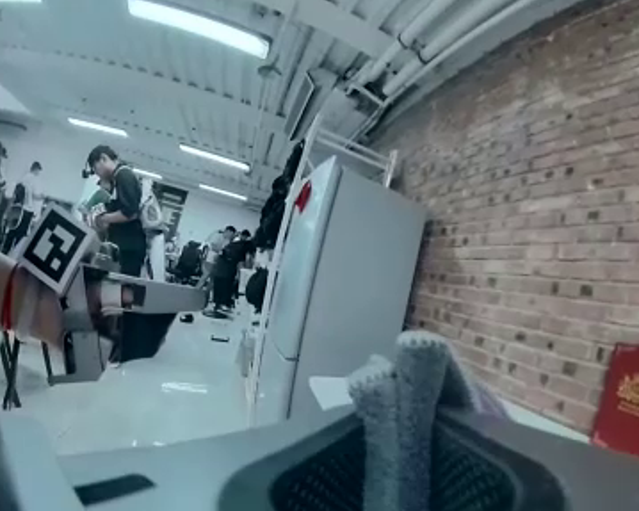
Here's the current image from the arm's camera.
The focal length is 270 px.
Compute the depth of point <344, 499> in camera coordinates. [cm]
Looks like 7.5 centimeters.
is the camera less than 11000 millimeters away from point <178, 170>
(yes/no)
Yes.
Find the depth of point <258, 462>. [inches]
Around 2.4 inches.
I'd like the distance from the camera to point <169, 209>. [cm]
It's 475.5 centimeters away.
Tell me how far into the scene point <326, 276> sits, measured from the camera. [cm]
Roughly 111.4 centimeters from the viewpoint.
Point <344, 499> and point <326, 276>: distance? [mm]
Straight line: 1039 millimeters.
